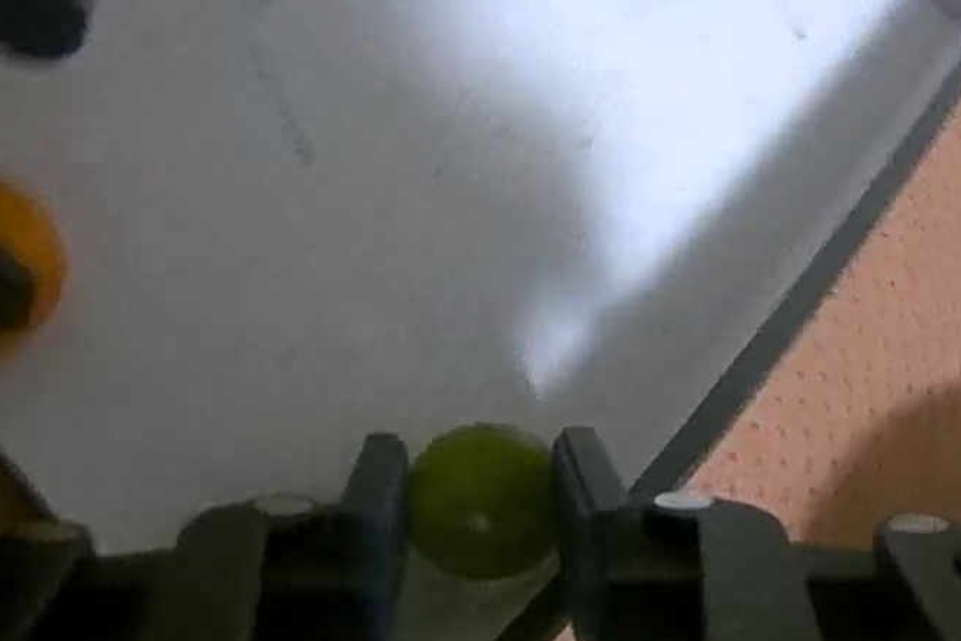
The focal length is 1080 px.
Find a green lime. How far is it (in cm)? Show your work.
Pixel: (479, 499)
Edge pixels: (479, 424), (485, 580)
Apparent size = √((485 - 479)² + (580 - 424)²) = 156 px
Physical size ≈ 2.2 cm
Distance = focal length × physical size / apparent size = 1080 × 2.2 / 156 = 15.2 cm
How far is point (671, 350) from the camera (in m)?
0.223
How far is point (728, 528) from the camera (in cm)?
9.4
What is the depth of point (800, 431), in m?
0.228
